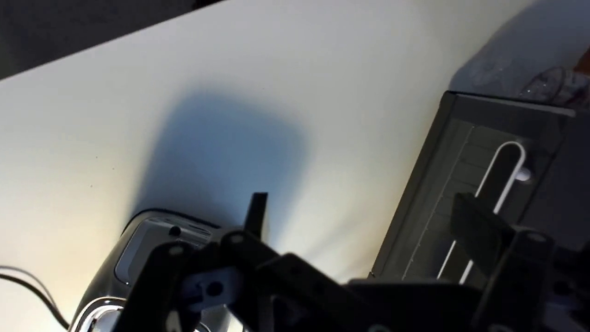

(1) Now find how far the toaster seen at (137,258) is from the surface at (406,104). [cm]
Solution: 38.6 cm
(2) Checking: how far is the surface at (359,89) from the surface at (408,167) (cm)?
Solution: 13.3 cm
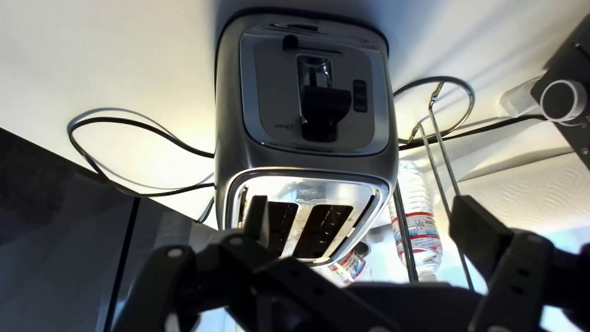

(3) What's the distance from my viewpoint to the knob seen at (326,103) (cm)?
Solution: 24.3 cm
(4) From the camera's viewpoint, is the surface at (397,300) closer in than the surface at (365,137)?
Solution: yes
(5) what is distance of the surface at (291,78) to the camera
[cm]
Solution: 28.0 cm
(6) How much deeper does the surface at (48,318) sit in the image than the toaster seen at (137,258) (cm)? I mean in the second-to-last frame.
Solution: 15.0 cm
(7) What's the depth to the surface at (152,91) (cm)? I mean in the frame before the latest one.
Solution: 44.4 cm
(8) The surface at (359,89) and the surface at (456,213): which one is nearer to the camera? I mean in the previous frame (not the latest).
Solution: the surface at (456,213)
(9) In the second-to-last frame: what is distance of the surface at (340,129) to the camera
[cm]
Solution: 46.7 cm
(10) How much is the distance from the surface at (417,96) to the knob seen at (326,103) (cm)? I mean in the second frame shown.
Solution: 22.6 cm
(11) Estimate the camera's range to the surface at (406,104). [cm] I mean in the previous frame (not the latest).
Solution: 46.1 cm
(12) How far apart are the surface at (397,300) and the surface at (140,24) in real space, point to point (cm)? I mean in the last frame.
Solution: 35.2 cm
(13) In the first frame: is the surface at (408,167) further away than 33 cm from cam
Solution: yes
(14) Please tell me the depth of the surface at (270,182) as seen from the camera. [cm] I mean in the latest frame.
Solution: 24.8 cm
